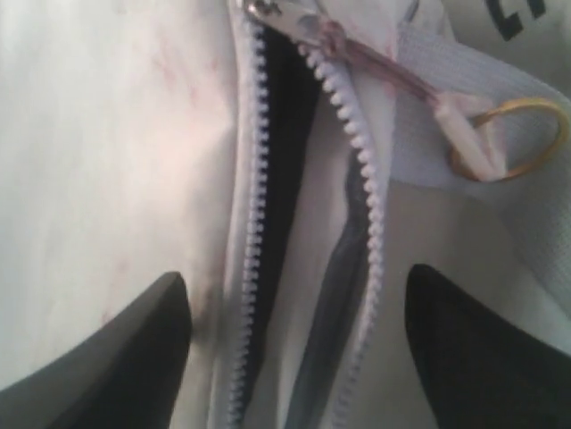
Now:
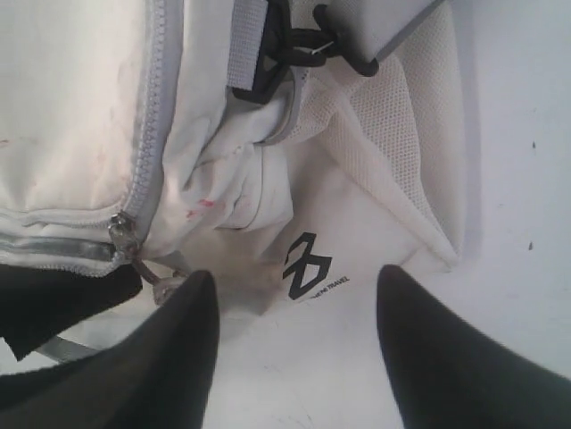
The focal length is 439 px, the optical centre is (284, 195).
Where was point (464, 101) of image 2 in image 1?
out of view
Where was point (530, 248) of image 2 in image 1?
out of view
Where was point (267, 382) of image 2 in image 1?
out of view
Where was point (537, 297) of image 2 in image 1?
out of view
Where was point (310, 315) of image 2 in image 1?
out of view
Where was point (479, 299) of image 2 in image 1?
out of view
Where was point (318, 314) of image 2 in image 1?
out of view
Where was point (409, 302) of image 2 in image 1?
on the gripper
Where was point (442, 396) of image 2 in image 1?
on the gripper
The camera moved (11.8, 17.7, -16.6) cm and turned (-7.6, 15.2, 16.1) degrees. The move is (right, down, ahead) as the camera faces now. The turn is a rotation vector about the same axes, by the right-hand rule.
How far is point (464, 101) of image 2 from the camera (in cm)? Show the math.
Match in image 1: out of view, so can't triangulate
Depth by eye ≈ 26.3 cm
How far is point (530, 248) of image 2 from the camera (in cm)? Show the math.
Match in image 1: out of view, so can't triangulate
Depth by eye ≈ 25.2 cm
